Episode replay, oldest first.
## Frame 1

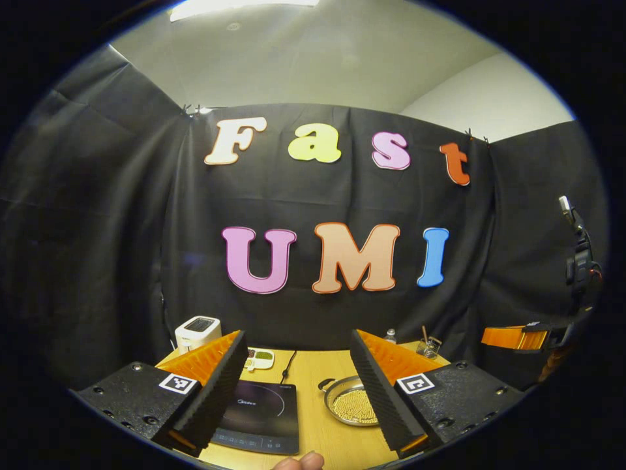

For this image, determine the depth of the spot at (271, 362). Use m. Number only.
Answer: 0.610
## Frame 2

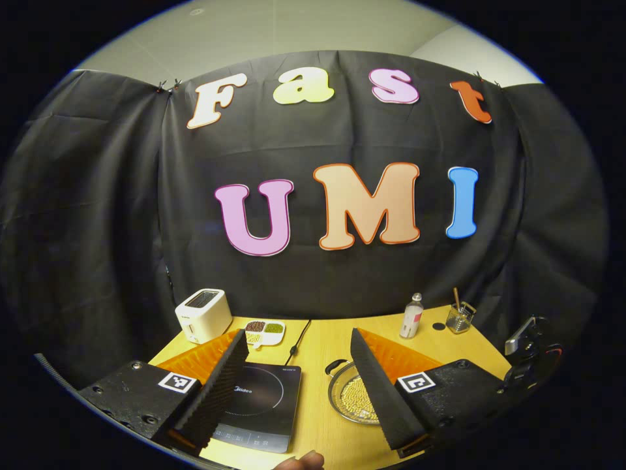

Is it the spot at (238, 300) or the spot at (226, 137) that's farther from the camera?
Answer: spot at (238, 300)
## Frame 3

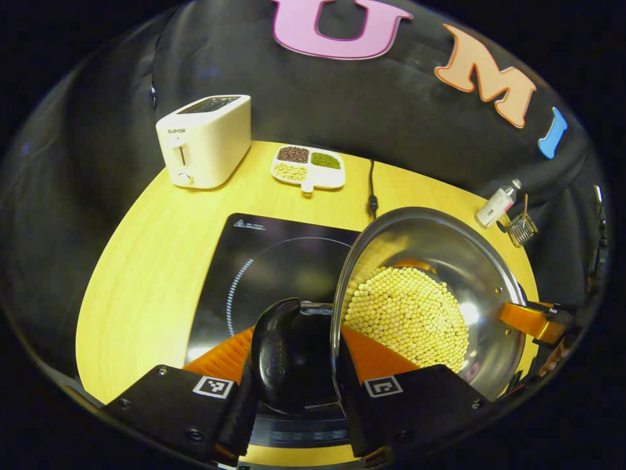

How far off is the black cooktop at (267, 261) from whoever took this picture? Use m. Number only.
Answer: 0.239
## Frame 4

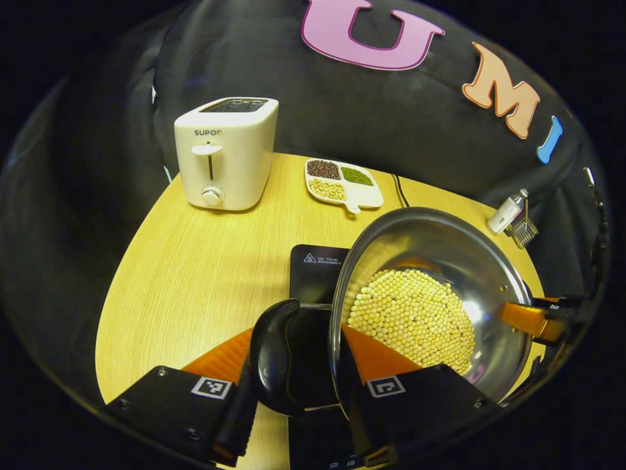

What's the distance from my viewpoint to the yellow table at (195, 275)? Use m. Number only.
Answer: 0.214
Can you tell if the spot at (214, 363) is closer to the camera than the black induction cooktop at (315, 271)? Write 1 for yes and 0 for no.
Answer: 1
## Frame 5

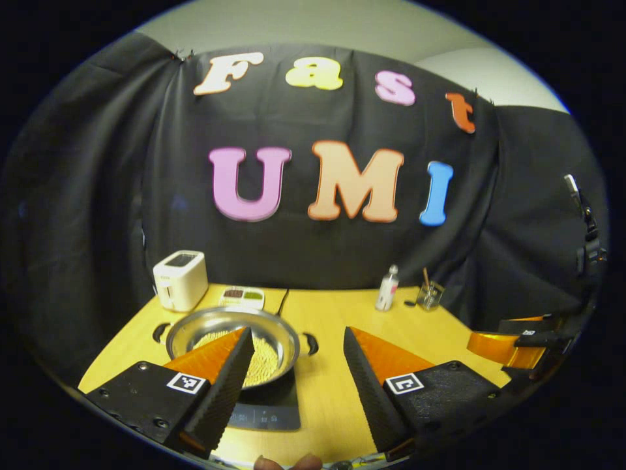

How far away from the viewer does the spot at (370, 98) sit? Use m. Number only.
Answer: 0.621
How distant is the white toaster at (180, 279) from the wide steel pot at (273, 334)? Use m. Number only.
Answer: 0.316
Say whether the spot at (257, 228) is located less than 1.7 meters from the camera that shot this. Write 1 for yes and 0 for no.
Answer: 1
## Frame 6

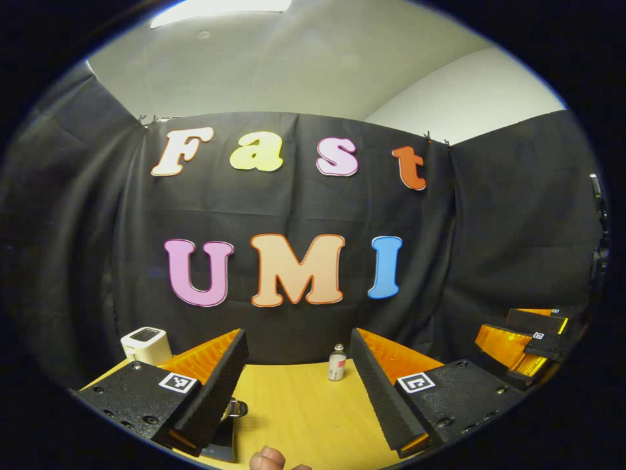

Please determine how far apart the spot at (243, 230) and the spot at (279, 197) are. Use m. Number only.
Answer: 0.193
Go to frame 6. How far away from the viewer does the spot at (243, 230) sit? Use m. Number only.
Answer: 0.717
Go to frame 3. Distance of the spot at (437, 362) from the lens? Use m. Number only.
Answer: 0.152
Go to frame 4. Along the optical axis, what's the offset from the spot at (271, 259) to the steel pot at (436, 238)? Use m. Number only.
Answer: -0.054
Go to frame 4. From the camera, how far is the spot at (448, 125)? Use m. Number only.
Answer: 0.353
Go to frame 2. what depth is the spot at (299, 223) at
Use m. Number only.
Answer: 0.649
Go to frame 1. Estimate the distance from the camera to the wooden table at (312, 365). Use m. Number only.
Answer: 0.627
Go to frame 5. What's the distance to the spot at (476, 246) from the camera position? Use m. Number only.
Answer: 0.806
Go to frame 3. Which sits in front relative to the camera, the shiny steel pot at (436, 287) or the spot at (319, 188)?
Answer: shiny steel pot at (436, 287)
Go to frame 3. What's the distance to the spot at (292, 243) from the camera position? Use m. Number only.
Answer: 0.260
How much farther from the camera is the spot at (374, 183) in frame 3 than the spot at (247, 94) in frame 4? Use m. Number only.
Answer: 0.126
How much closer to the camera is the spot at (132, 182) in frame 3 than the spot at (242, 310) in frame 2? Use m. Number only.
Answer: 0.293
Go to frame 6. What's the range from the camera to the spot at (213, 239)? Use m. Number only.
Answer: 0.689
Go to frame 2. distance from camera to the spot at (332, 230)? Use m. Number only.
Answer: 0.644
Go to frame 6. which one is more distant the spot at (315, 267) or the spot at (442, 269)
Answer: spot at (442, 269)
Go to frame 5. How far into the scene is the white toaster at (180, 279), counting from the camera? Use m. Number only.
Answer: 0.485
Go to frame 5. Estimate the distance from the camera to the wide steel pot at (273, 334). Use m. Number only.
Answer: 0.406
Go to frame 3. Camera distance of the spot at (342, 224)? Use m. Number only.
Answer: 0.341
